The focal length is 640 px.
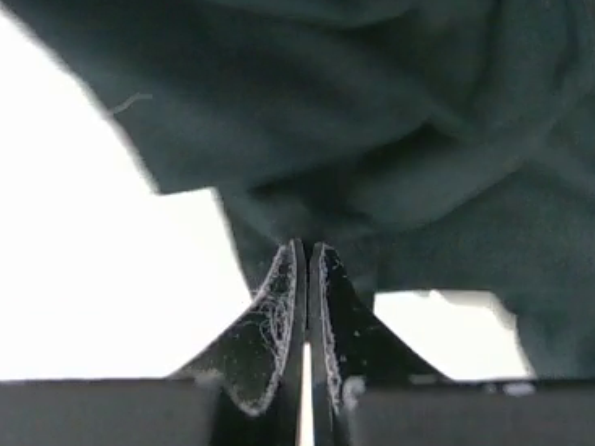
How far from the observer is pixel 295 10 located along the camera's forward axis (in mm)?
143

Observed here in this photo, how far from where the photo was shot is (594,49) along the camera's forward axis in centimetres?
14.2

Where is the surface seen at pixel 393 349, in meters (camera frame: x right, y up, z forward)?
(0.013, -0.017, 0.088)

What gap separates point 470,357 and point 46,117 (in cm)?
18.5

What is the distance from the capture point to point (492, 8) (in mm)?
146

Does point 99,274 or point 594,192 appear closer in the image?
point 594,192

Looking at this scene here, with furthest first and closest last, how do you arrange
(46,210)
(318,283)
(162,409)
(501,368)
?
1. (46,210)
2. (501,368)
3. (318,283)
4. (162,409)

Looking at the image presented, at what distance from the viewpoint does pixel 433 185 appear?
164 mm

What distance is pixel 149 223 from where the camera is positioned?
253 millimetres

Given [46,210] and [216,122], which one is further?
[46,210]

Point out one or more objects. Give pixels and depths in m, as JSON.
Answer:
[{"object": "black t-shirt", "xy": [449, 25], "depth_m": 0.149}]

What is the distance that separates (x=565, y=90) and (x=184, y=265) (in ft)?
0.54

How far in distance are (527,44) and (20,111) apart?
0.620 ft

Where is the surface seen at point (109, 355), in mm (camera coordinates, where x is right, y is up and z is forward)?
(-87, -61, 301)

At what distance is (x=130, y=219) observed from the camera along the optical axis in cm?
25.5

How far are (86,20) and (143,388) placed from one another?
126mm

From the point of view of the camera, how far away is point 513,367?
0.24 metres

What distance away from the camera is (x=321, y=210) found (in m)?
0.17
